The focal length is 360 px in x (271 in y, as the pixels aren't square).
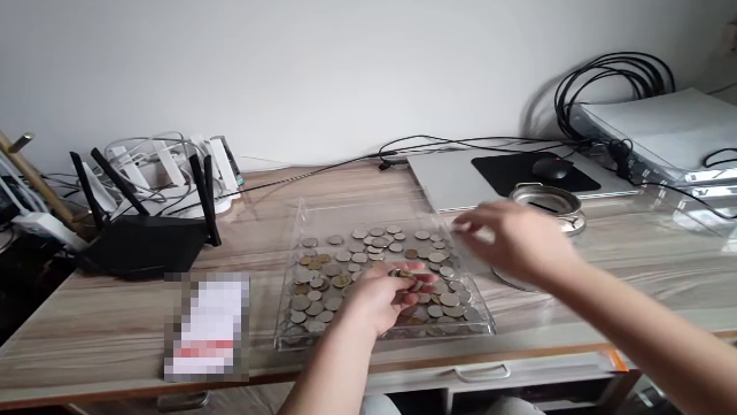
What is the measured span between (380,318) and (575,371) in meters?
0.52

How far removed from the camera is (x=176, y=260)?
22.56 inches

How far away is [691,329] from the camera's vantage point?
0.30 meters

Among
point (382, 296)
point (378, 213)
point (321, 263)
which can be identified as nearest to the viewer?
point (382, 296)

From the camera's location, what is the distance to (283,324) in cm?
47.4

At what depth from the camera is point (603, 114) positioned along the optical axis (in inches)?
31.72

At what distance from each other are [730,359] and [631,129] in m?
0.65

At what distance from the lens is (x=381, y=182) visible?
777 mm

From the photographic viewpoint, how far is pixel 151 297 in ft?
1.79

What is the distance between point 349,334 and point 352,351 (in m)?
0.02

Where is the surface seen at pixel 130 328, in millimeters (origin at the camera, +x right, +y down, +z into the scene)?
(-316, 206, 501)

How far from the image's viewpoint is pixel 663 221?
2.190 feet

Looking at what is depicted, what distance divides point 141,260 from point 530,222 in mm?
567

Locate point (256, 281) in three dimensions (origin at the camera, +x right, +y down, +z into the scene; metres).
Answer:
(-0.166, 0.138, 0.550)

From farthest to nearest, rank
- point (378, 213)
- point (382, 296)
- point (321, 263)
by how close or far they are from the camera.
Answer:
point (378, 213) > point (321, 263) > point (382, 296)

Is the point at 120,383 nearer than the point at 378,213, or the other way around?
the point at 120,383

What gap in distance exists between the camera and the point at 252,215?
799 millimetres

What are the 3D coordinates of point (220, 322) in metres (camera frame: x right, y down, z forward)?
(-0.185, 0.183, 0.473)

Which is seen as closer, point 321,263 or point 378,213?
point 321,263

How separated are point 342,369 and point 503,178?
0.52 metres

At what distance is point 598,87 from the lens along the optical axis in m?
0.84

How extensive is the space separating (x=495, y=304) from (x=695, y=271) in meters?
0.29
